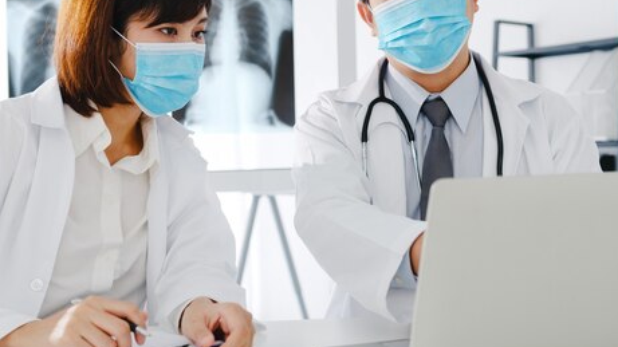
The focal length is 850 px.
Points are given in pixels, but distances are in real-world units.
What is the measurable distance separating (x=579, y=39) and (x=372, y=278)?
10.1ft

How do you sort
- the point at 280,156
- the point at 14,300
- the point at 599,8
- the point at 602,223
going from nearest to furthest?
the point at 602,223, the point at 14,300, the point at 280,156, the point at 599,8

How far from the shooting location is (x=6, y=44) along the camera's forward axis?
105 inches

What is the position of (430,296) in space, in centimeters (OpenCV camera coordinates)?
(12, 12, 83)

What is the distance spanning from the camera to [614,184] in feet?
2.89

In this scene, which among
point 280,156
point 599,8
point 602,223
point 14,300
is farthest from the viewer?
point 599,8

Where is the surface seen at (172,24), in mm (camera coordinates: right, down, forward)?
(-247, -269, 1518)

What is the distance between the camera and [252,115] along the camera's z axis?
9.47ft

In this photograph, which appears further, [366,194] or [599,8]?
[599,8]

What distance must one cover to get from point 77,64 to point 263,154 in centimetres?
143

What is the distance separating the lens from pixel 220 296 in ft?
4.49

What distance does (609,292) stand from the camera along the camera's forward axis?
3.07ft

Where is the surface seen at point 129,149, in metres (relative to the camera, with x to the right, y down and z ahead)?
(-0.33, -0.04, 1.55)

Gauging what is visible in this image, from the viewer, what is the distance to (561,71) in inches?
163

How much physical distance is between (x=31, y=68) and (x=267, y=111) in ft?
2.58

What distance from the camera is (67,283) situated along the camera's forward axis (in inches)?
56.2

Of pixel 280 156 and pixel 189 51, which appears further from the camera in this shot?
pixel 280 156

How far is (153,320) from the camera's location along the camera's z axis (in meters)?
1.45

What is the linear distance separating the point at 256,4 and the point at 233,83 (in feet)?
0.92

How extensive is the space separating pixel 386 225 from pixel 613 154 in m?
2.86

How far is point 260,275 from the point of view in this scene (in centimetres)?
325

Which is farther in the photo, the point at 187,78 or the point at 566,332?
the point at 187,78

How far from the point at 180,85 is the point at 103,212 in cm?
29
